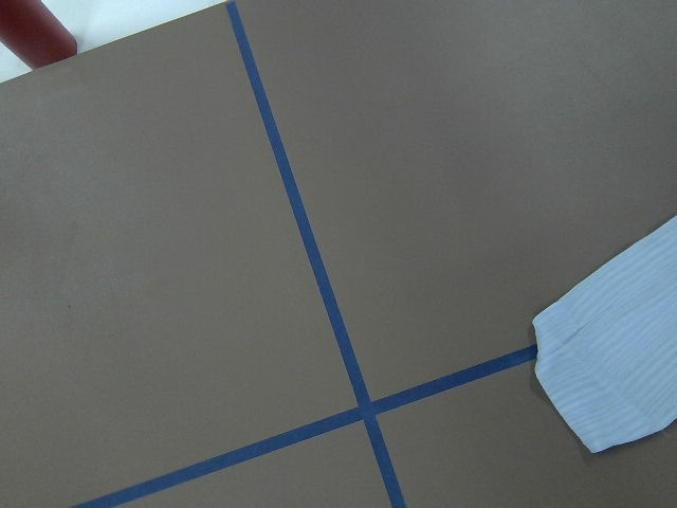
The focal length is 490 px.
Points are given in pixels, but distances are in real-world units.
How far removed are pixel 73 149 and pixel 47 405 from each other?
227 mm

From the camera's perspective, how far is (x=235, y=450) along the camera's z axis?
0.377 meters

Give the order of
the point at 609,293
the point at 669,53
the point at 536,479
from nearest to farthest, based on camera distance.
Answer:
the point at 536,479 < the point at 609,293 < the point at 669,53

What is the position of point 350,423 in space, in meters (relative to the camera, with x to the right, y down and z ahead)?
(0.009, 0.127, 0.375)

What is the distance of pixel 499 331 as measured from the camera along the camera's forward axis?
0.382 metres

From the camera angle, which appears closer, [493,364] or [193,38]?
[493,364]

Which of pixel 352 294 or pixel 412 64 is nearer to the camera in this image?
pixel 352 294

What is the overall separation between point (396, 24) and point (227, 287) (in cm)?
28.4

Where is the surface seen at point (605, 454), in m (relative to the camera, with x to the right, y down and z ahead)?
(0.193, 0.143, 0.355)

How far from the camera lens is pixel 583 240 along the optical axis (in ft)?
1.290

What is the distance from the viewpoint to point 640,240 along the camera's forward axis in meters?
0.387

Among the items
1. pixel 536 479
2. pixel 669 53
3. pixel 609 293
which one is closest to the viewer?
pixel 536 479

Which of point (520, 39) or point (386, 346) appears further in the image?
point (520, 39)

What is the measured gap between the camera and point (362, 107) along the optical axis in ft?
1.436

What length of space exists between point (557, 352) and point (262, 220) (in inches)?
10.11

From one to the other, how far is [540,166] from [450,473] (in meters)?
0.254

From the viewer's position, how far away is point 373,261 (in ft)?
1.323

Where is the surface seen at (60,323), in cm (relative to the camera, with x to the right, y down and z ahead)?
(-23.4, 5.6, 41.3)

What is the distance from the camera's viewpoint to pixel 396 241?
40.6cm

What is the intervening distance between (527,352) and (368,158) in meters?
0.204

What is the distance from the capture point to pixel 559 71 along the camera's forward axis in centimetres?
43.0

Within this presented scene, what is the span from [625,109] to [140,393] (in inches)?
18.33

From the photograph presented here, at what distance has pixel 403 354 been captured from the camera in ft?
1.259
